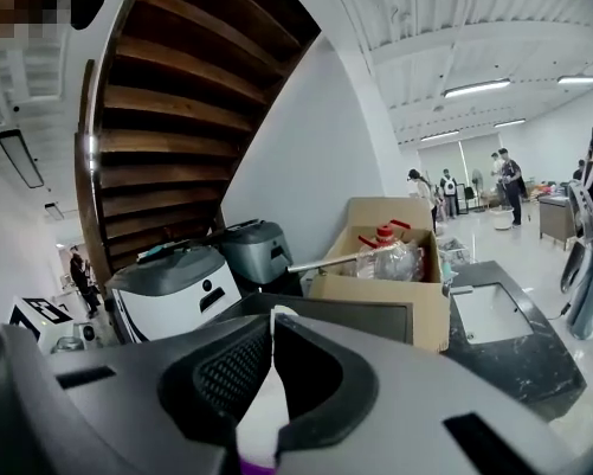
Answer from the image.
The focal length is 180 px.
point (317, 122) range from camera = 1.3 meters
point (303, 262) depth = 1.7 meters
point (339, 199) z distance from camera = 1.4 meters
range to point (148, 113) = 0.7 meters
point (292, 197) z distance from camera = 1.5 meters
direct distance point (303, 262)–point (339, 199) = 0.7 meters
